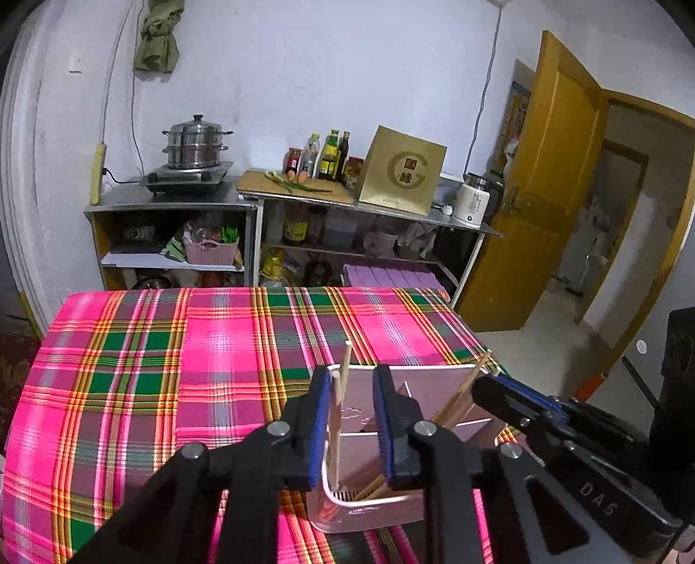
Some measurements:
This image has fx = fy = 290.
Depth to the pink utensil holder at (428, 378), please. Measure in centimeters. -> That's 22.0 centimeters.
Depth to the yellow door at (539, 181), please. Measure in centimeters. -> That's 121.9 centimeters.
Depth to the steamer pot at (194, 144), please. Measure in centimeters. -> That's 89.0 centimeters.
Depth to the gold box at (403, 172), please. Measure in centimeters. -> That's 101.2 centimeters.
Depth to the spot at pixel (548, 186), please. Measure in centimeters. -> That's 125.0 centimeters.
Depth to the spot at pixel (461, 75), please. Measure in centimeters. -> That's 118.2 centimeters.
